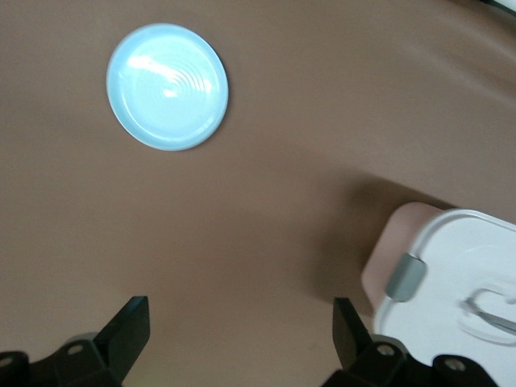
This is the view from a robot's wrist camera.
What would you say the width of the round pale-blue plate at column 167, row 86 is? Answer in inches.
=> 7.5 inches
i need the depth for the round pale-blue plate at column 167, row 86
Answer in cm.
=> 49.2 centimetres
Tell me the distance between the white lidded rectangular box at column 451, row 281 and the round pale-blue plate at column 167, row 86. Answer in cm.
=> 50.6 centimetres
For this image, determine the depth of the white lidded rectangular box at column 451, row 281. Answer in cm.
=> 42.5 centimetres
